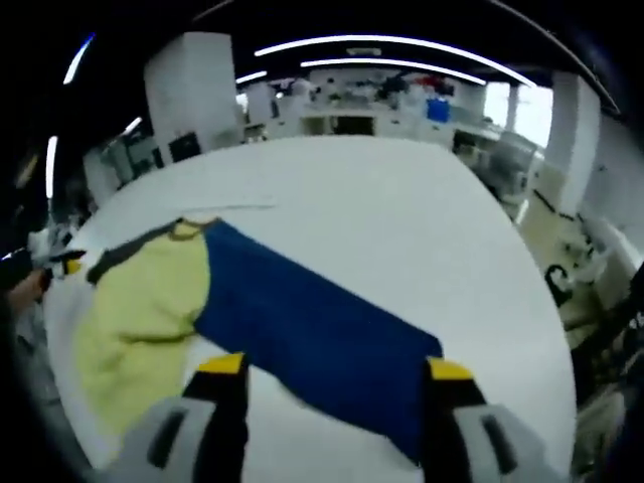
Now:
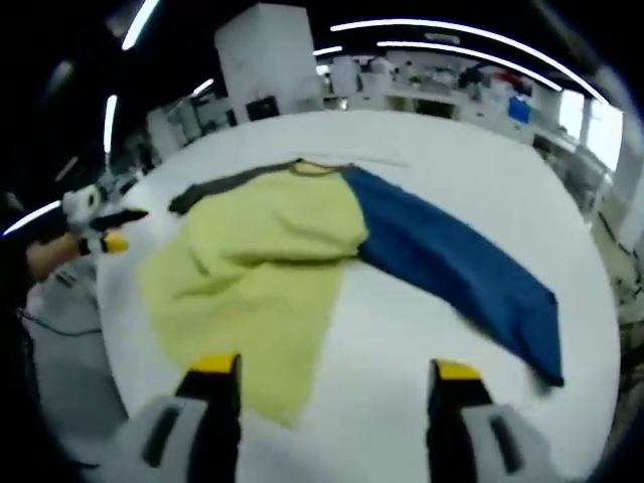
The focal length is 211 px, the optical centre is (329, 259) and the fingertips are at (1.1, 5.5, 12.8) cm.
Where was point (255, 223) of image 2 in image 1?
[134, 300]
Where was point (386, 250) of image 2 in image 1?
[221, 322]
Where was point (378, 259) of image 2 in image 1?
[213, 333]
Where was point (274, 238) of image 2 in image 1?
[142, 317]
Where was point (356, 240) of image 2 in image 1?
[193, 317]
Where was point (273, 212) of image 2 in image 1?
[147, 286]
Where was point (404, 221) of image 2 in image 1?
[245, 284]
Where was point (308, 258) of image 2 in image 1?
[159, 337]
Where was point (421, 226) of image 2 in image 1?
[259, 289]
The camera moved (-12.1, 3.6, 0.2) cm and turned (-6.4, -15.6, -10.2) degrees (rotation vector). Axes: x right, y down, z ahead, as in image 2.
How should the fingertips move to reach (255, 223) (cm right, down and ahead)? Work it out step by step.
Same point in image 1: (134, 300)
Lens distortion: too large to triangulate
Estimated depth ~ 27.9 cm
Right of the camera ~ -10.4 cm
Down from the camera ~ -5.0 cm
Offset = (right, down, depth) - fingertips = (-10.4, -5.0, 27.9) - (1.1, 5.5, 12.8) = (-11.5, -10.5, 15.1) cm
Would closing now pinch that exact spot? no
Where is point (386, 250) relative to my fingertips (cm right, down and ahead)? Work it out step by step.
Same point in image 1: (221, 322)
Lens distortion: too large to triangulate
Estimated depth ~ 21.2 cm
Right of the camera ~ 5.9 cm
Down from the camera ~ -1.0 cm
Offset = (right, down, depth) - fingertips = (5.9, -1.0, 21.2) - (1.1, 5.5, 12.8) = (4.8, -6.5, 8.4) cm
Would closing now pinch that exact spot? no
